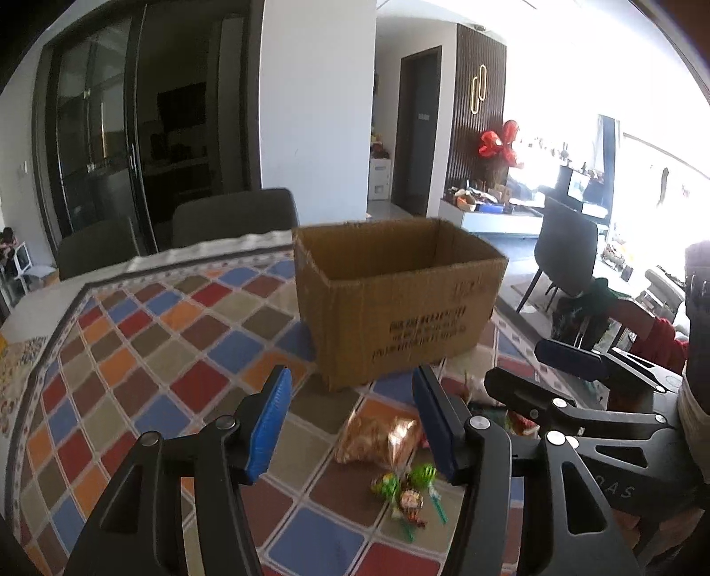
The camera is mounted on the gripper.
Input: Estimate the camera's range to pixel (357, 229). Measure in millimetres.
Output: 359mm
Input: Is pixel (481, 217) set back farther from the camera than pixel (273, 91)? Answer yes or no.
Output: yes
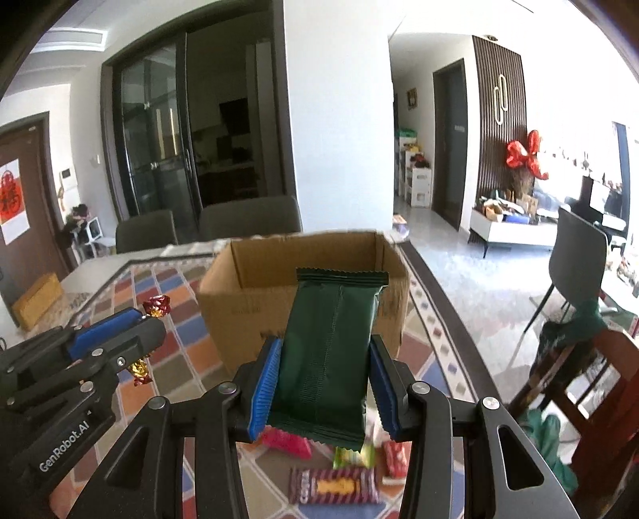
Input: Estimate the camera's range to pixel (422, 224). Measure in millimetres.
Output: 2828mm
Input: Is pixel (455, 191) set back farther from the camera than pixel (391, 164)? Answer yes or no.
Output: yes
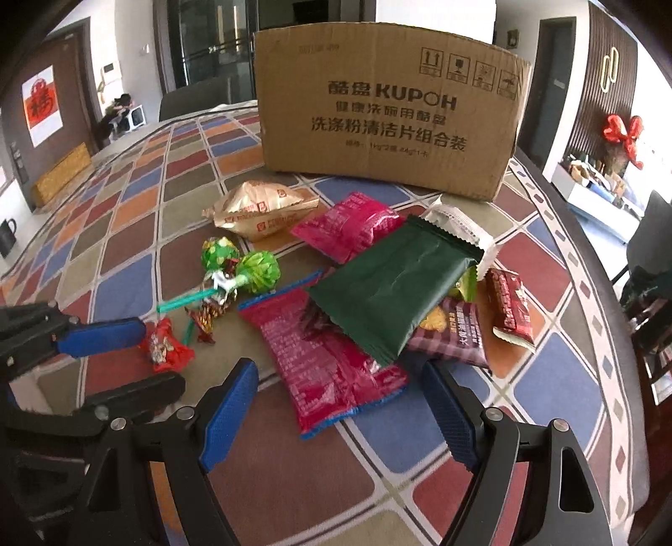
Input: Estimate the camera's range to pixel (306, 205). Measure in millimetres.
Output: 166mm
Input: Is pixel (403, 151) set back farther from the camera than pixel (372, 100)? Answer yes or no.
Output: yes
